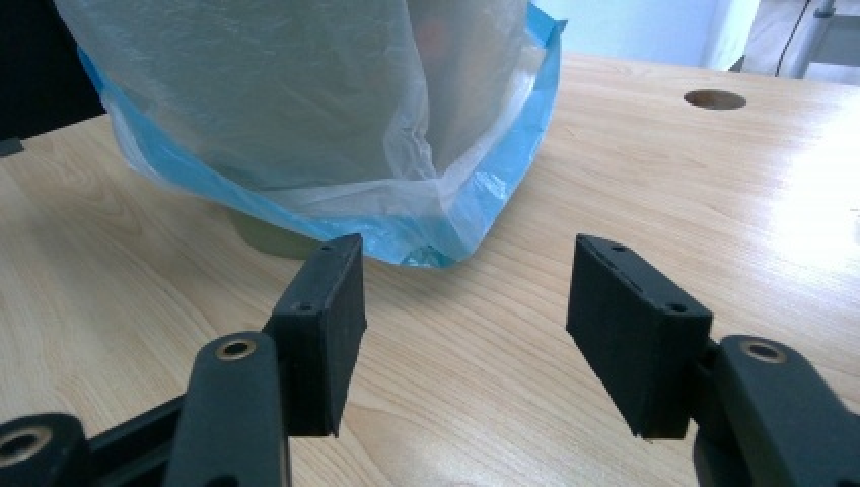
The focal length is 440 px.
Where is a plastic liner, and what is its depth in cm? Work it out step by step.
Pixel: (487, 193)
Edges: (114, 133), (544, 133)
Span in the image = 544 − 114 = 430 px
Actual span ≈ 23.9 cm
Depth = focal length × actual span ÷ span in the image = 440 × 23.9 ÷ 430 = 24.5 cm
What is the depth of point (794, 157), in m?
0.307
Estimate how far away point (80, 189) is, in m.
0.363
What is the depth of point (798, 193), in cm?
27.2
